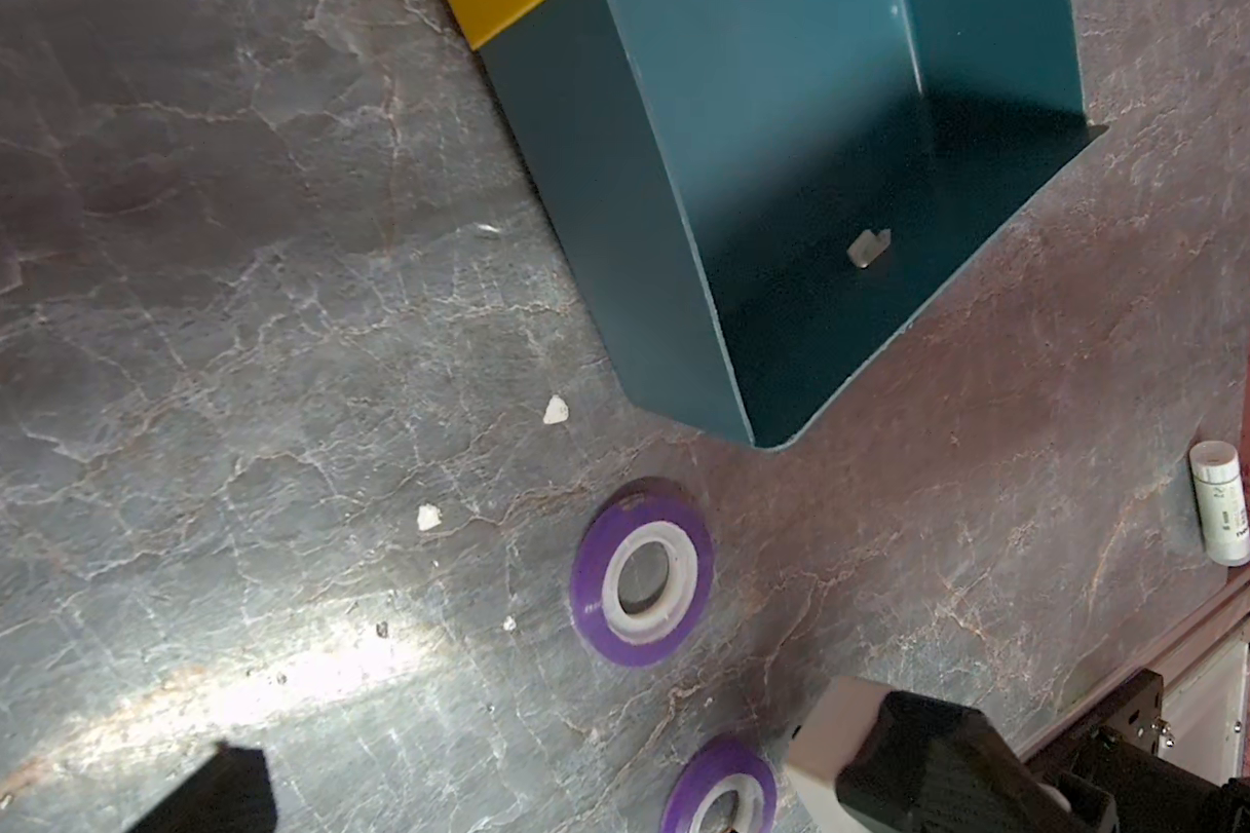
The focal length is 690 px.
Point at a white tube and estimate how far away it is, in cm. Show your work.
Location: (1219, 506)
Edges: (1211, 440), (1230, 567)
Apparent span = sqrt((1230 - 1211)**2 + (567 - 440)**2) = 128 px
Physical span ~ 9.7 cm
Distance from the camera = focal length * physical span / apparent span = 690 * 9.7 / 128 = 52.3 cm
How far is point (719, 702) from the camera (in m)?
0.267
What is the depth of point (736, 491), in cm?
26.1
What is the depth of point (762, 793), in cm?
27.4
